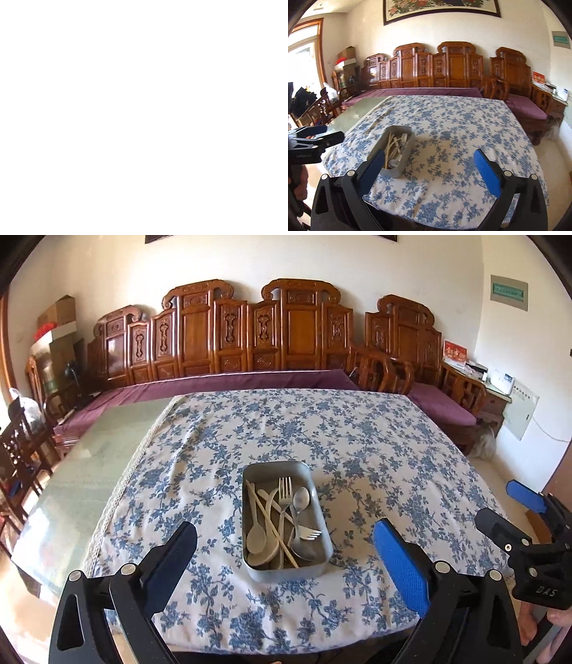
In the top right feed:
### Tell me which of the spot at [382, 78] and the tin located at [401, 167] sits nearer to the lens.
The tin located at [401, 167] is the nearer one.

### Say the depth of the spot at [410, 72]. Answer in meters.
Approximately 1.484 meters.

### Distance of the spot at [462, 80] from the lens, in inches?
That's 52.4 inches.

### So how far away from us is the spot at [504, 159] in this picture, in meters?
The spot at [504, 159] sits about 0.314 meters away.

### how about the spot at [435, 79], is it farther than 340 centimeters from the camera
No

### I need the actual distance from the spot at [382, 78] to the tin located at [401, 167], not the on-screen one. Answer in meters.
approx 1.730 meters

